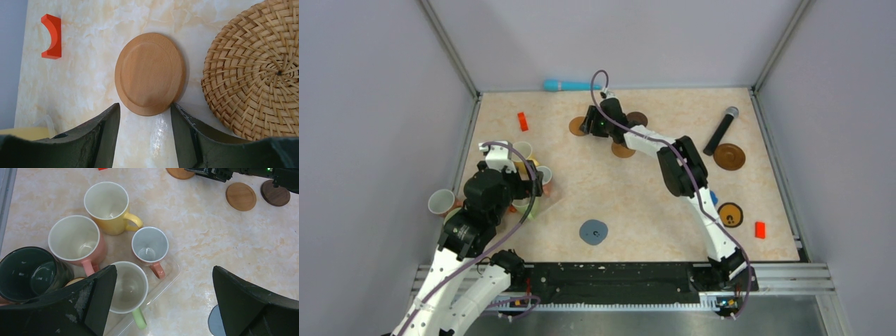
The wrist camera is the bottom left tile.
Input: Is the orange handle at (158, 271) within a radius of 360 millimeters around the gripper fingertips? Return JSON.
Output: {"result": true}
